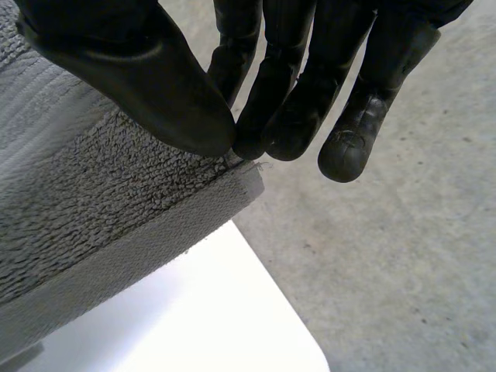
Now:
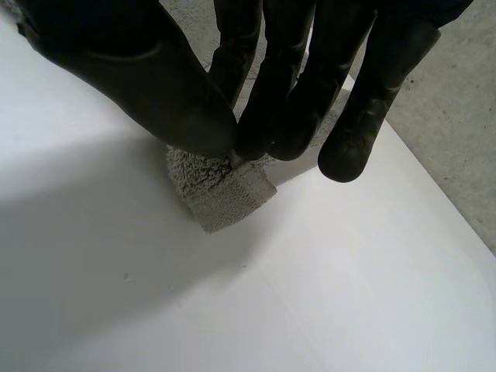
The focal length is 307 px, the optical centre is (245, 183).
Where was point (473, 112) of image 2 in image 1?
[286, 207]
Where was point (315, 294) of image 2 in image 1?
out of view
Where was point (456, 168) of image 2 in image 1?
[276, 252]
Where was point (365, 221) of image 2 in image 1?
[122, 356]
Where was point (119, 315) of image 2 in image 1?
out of view
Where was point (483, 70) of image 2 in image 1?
[290, 174]
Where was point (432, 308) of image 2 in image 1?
out of view
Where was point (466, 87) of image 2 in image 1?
[279, 186]
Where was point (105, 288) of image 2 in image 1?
out of view
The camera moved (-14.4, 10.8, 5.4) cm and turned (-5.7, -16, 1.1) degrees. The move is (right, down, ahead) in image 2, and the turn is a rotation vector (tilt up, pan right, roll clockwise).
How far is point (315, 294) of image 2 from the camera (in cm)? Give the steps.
Match in image 1: out of view, so can't triangulate
Depth ≈ 18.9 cm
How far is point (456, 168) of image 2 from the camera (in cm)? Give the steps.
Match in image 1: (276, 252)
Lens distortion: small
With the camera's turn undone = (276, 252) rotated by (5.7, 16, -1.1) degrees = (367, 223)
Disparity in x = 367 − 456 = -89 px
Pixels from centre = 367 − 245 = 122 px
Depth = (focal length × move right − pixels from centre × move ahead) / disparity = (307 × (-14.4) − 122 × 5.4) / (-89) = (-4420.8 − 658.8) / (-89) = -5079.6 / (-89) = 57.1 cm
